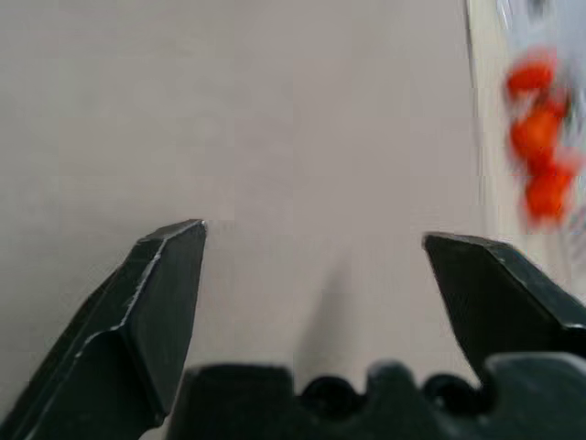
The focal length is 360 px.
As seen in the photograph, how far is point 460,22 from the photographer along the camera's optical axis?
0.935 feet

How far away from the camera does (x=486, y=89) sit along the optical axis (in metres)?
0.290

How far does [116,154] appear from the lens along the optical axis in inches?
3.66

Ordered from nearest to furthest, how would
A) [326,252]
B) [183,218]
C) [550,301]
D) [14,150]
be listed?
[550,301] < [14,150] < [183,218] < [326,252]

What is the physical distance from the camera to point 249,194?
117mm

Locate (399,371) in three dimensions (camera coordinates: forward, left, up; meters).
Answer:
(0.057, -0.017, -0.024)

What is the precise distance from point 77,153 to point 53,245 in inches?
0.92

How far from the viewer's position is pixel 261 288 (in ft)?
0.359

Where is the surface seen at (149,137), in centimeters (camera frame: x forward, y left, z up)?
(9.9, 3.9, 2.2)

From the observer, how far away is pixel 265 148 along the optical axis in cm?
12.4

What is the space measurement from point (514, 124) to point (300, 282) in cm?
28.7

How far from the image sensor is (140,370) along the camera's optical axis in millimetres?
60

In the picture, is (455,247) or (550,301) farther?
(455,247)

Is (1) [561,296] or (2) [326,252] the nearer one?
(1) [561,296]

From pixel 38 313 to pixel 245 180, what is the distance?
6.6cm

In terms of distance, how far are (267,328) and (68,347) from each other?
0.202ft

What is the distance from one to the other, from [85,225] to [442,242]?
88 millimetres

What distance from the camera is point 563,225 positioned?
1.123ft

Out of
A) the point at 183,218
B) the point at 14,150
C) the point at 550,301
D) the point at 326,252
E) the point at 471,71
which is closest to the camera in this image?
the point at 550,301

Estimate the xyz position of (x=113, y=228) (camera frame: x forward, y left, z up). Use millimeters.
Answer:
(89, 44, -3)

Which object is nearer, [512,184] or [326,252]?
[326,252]

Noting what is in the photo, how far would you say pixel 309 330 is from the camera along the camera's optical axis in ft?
0.388
